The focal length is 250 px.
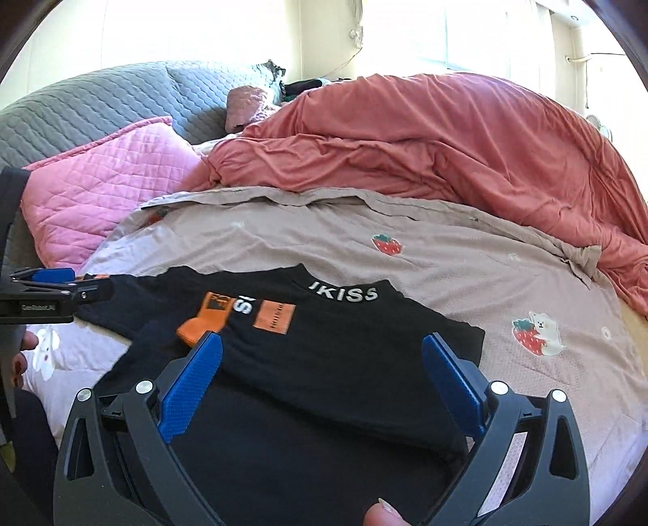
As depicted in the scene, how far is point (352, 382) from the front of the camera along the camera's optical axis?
225 mm

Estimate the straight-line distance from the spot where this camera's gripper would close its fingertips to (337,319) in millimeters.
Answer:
168

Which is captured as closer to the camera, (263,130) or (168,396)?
(168,396)

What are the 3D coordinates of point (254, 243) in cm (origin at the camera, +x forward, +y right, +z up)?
(43.1, -12.0, 4.1)

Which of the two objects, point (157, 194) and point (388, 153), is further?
point (157, 194)

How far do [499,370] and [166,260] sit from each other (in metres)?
0.555

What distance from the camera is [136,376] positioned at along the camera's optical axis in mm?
203

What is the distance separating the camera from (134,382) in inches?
7.72

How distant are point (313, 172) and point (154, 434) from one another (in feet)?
1.942

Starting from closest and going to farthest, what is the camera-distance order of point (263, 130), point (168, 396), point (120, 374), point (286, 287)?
point (168, 396) → point (120, 374) → point (286, 287) → point (263, 130)

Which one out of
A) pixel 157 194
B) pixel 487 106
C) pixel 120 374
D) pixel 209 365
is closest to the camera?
pixel 209 365

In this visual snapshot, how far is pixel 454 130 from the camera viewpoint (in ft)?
1.592

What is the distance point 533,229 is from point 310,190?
1.774ft

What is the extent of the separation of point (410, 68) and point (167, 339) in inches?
114.54

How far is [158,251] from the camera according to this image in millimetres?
434

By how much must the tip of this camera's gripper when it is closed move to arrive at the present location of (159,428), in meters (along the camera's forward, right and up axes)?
(-0.078, -0.050, -0.013)

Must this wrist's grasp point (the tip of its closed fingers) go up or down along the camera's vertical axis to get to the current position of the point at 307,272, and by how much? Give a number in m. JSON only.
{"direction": "up", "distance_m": 0.028}

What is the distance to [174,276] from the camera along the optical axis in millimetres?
344

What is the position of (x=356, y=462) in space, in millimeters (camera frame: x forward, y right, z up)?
(161, 29, -166)

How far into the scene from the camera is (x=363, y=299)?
321 mm

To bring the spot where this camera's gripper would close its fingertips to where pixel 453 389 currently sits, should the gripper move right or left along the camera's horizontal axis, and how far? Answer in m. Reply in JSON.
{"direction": "right", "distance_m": 0.048}

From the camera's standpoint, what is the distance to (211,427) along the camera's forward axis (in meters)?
0.178

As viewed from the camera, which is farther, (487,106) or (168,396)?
(487,106)

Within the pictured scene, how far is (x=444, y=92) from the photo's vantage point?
451 mm

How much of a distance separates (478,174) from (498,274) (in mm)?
257

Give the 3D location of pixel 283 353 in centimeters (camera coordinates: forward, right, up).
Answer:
(25.2, -4.1, -9.4)

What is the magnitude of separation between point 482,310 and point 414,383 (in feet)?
0.530
